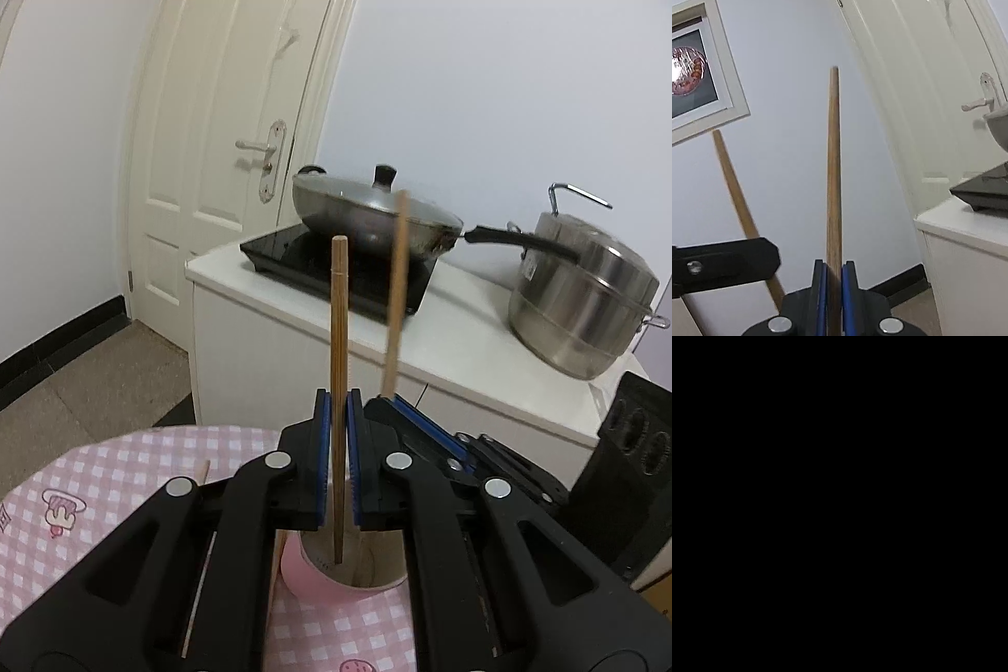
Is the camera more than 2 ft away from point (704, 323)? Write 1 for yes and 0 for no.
1

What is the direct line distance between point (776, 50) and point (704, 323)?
Around 5.2 ft.

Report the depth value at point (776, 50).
Around 5.0 ft.

